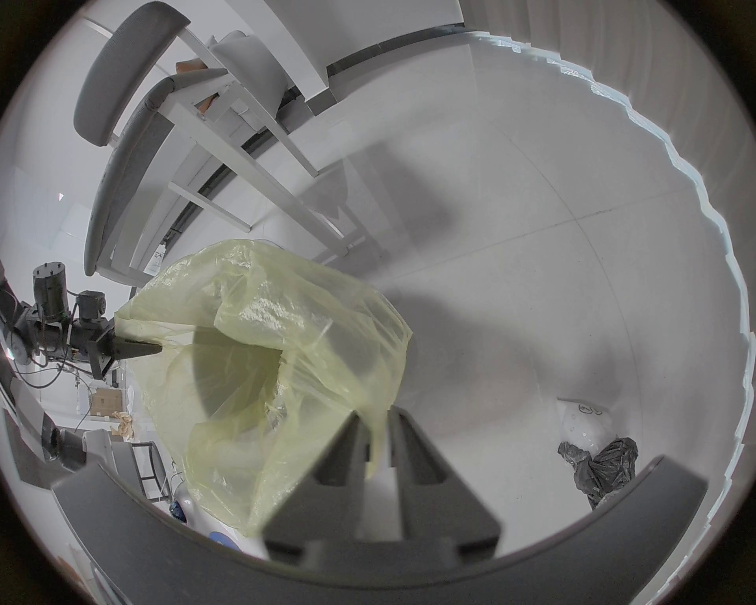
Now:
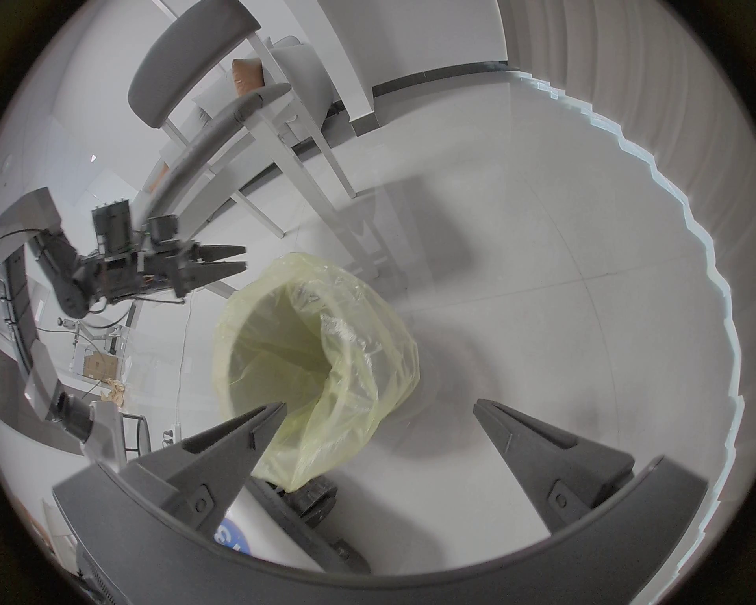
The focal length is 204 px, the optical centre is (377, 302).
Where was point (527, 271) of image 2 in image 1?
[513, 218]
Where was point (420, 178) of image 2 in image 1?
[384, 143]
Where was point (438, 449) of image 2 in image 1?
[444, 428]
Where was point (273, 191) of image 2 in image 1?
[238, 187]
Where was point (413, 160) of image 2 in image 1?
[375, 127]
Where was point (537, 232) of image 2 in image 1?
[517, 177]
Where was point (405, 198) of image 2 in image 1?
[371, 165]
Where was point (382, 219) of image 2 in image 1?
[348, 191]
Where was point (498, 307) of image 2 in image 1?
[487, 261]
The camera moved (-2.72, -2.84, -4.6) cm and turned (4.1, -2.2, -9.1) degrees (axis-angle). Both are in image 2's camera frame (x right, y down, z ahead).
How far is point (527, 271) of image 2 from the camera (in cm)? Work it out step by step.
In image 1: (513, 218)
Lens distortion: too large to triangulate
Depth by eye ≈ 38.7 cm
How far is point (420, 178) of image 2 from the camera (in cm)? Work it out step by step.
In image 1: (384, 143)
Lens distortion: too large to triangulate
Depth by eye ≈ 61.3 cm
